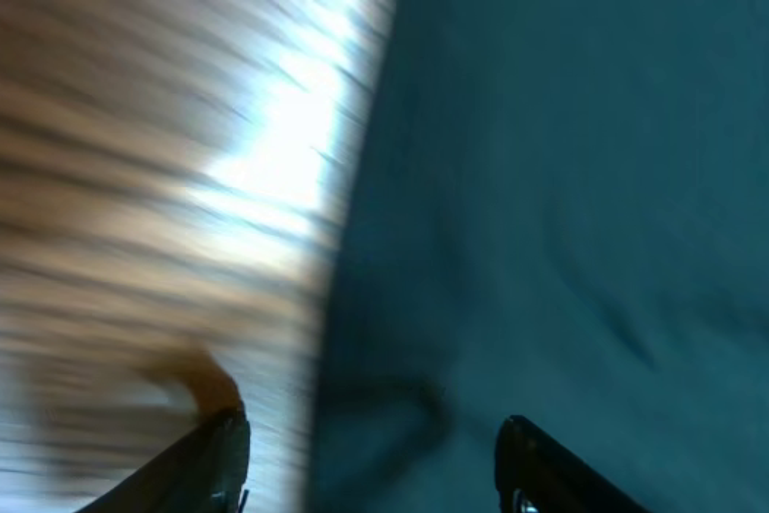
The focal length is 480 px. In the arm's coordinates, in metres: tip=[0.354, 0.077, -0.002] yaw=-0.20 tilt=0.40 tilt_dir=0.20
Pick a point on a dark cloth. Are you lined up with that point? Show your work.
Dark cloth: at (588, 276)
Going straight down, the gripper lands at: (352, 402)
Error right in the image ≈ 0.065 m
Error up in the image ≈ 0.021 m
Image right, in the arm's axes = (cos(yaw), sin(yaw)) = (cos(-0.20), sin(-0.20)) = (0.980, -0.199)
Image up, in the arm's axes = (-sin(yaw), cos(yaw)) = (0.199, 0.980)
Move = error right × image right + error up × image up = 0.065 × (0.980, -0.199) + 0.021 × (0.199, 0.980) = (0.068, 0.008) m
New position = tip + move = (0.354, 0.077) + (0.068, 0.008) = (0.422, 0.085) m
Distance to move = √(0.068² + 0.008²) = 0.068 m
Lined up (within 0.02 m)? 0.068 ≥ 0.02, so no
